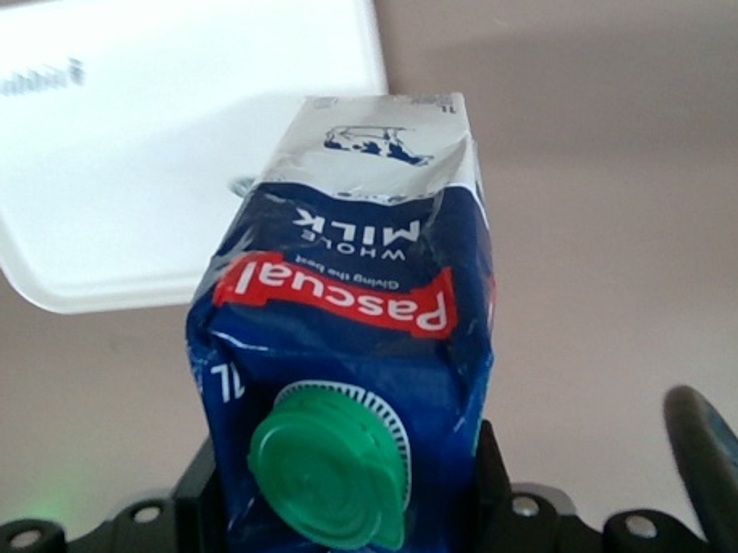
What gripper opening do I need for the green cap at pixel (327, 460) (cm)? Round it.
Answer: I'd say 3 cm.
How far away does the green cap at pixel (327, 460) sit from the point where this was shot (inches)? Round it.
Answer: Approximately 4 in.
